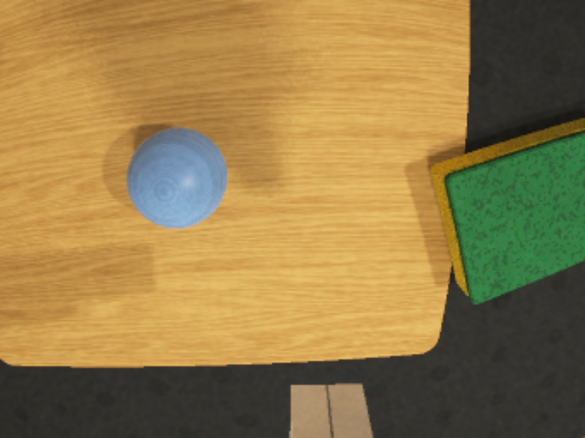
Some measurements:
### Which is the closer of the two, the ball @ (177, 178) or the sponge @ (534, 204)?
ball

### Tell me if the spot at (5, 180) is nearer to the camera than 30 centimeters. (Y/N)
Y.

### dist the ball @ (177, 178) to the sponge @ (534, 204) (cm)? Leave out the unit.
16.4

